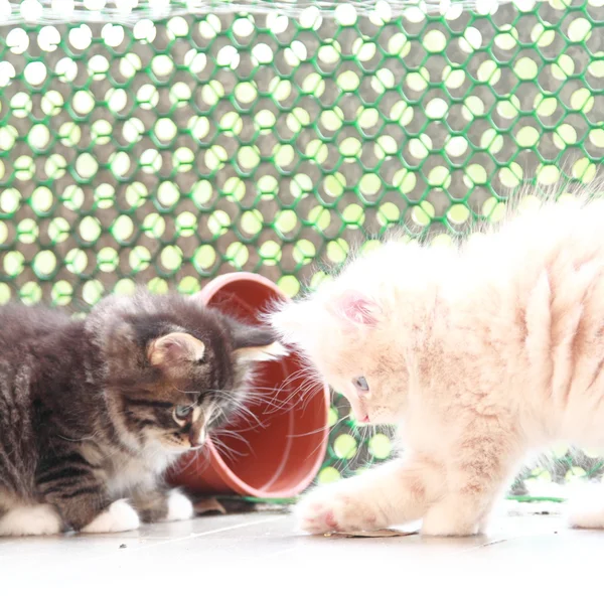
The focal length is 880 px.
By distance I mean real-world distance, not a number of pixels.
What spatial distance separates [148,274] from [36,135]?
62 centimetres

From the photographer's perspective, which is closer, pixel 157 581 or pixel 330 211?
pixel 157 581

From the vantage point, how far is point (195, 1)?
2953mm

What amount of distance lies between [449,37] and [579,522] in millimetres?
1595

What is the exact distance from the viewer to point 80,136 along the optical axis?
9.86 ft

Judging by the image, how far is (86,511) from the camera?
2045 mm

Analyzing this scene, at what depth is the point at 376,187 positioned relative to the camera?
2883mm

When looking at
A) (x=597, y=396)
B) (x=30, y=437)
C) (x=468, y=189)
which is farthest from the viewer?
(x=468, y=189)

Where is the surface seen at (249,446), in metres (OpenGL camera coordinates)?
(-0.17, -0.48, -2.81)

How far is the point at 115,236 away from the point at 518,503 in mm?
1562

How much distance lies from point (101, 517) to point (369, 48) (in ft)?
5.64

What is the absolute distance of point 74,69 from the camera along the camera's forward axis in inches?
118

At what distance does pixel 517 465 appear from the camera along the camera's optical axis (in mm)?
1884

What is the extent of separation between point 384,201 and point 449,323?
3.49ft

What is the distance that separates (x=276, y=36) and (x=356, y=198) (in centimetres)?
61

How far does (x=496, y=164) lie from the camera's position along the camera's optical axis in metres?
2.79

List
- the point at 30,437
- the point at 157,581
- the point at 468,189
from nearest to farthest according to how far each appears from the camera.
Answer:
1. the point at 157,581
2. the point at 30,437
3. the point at 468,189

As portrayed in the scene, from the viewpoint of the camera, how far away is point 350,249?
2.82 meters

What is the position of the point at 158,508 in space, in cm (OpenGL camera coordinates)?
(-38, -56, -232)

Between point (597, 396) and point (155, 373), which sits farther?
point (155, 373)

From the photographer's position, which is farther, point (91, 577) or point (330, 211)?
point (330, 211)

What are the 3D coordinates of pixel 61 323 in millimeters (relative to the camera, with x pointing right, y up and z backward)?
(-626, -67, -2285)

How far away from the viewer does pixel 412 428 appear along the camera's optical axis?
2002mm
